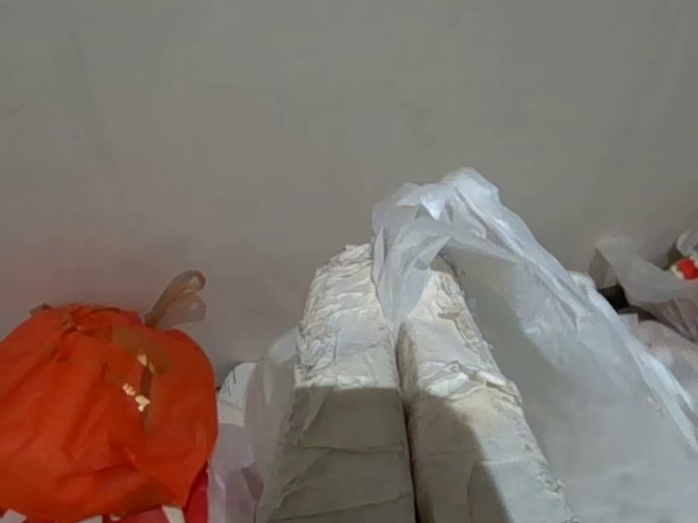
Quick one: the spot at pixel [584, 24] or the orange bag at [72, 407], which is farther out from the camera?
[1] the orange bag at [72, 407]
[2] the spot at pixel [584, 24]
2
What depth does the camera see the spot at pixel [99, 177] at?
[1] 180.5 cm
[2] 316.8 cm
[3] 58.6 cm
[4] 102.8 cm
3
Please tell me the depth of the spot at pixel [642, 12] as seen from the camera.
[1] 278.4 cm
[2] 134.2 cm
[3] 577.6 cm
[4] 64.7 cm
4
closest to cam between the spot at pixel [380, 97] and the spot at pixel [575, 171]?
[1] the spot at pixel [575, 171]
[2] the spot at pixel [380, 97]
2
What's the depth to the spot at pixel [403, 156]?
[1] 134.5 cm
[2] 34.0 cm
[3] 67.6 cm
3
how far away is the spot at pixel [153, 373] from the camera in this shot
[1] 126.4 cm
[2] 269.0 cm
[3] 59.4 cm
3
